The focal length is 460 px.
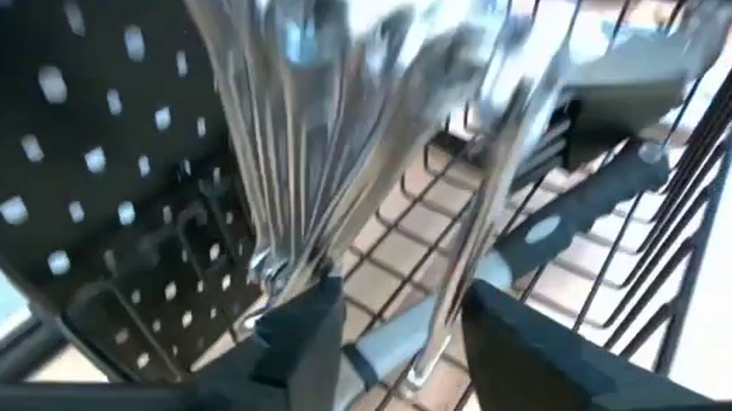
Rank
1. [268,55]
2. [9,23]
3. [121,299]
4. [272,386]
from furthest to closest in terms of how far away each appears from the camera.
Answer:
[121,299] → [9,23] → [268,55] → [272,386]

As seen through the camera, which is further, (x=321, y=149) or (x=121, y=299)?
(x=121, y=299)

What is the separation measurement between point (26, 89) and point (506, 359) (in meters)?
0.126

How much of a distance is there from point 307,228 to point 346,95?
3.1 centimetres

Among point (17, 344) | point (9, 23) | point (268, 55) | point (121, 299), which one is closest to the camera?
point (268, 55)

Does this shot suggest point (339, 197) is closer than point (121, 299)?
Yes

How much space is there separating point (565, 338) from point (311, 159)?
0.054 meters

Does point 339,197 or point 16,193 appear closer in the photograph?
point 339,197

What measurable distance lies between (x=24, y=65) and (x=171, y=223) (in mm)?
76

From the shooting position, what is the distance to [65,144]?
124 mm

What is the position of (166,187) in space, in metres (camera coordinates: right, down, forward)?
(-0.073, -0.006, 0.163)

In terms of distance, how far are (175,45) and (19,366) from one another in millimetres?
207

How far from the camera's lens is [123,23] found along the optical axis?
0.124 meters

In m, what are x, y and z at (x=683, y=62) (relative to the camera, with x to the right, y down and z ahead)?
(0.187, -0.084, 0.278)

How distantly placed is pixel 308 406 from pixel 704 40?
1.033 feet

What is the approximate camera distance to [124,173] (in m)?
0.146

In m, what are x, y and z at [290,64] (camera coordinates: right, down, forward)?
(-0.013, -0.024, 0.079)

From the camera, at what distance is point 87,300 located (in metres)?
0.148

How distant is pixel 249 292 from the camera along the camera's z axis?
0.808 feet

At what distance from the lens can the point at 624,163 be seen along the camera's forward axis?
0.962 ft

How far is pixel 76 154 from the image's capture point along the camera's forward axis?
128mm

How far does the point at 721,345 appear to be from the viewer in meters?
0.278

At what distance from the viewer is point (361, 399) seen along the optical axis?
222mm
